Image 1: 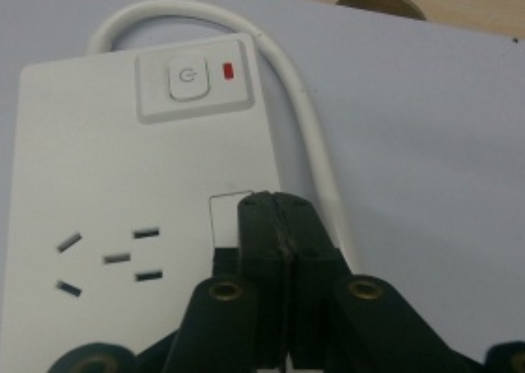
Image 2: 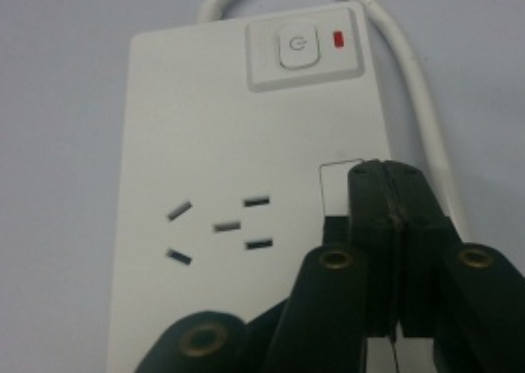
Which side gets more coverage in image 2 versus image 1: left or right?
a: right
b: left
b

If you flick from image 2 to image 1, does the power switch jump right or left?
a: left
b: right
a

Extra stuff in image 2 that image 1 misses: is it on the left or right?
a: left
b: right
a

